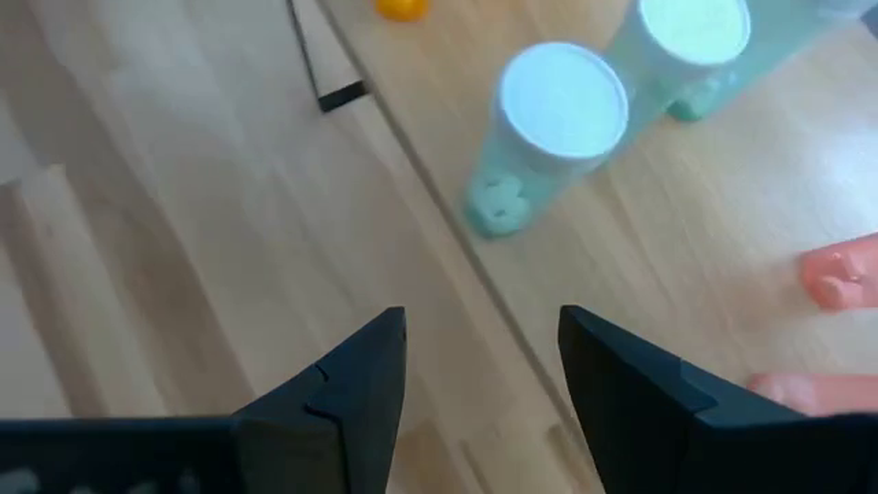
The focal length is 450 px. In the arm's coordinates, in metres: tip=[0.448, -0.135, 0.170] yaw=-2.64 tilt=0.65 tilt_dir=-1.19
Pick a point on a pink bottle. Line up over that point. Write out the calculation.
Pink bottle: at (840, 266)
Spot straight below the gripper: (439, 355)
Offset right in the image ≈ 0.125 m
Offset up in the image ≈ 0.024 m
Image right, in the arm's axes = (cos(yaw), sin(yaw)) = (cos(-2.64), sin(-2.64)) = (-0.877, -0.481)
Image up, in the arm's axes = (-sin(yaw), cos(yaw)) = (0.481, -0.877)
Move = offset right × image right + offset up × image up = 0.125 × (-0.877, -0.481) + 0.024 × (0.481, -0.877) = (-0.098, -0.081) m
Goal = tip + move = (0.448, -0.135) + (-0.098, -0.081) = (0.350, -0.216) m
Distance to move = √((-0.098)² + (-0.081)²) = 0.127 m
Already lined up (within 0.02 m)? 0.127 ≥ 0.02, so no
